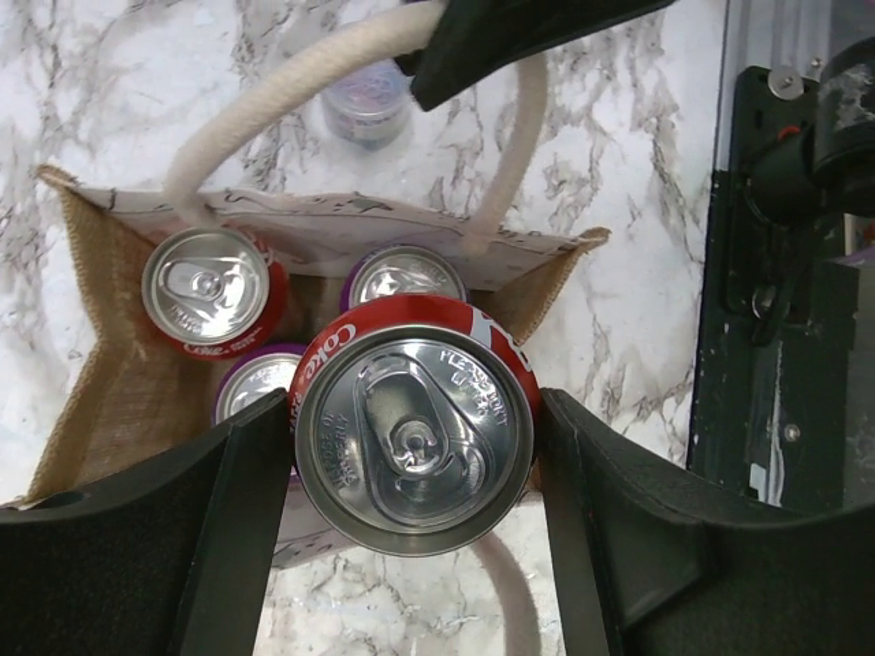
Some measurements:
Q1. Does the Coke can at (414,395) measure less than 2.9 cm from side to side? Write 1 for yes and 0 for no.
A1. 0

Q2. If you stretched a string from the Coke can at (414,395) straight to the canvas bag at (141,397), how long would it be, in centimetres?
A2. My estimate is 17.9 cm.

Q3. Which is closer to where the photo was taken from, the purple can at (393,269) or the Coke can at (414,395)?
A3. The Coke can.

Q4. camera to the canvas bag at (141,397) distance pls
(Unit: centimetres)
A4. It's roughly 24.1 cm from the lens.

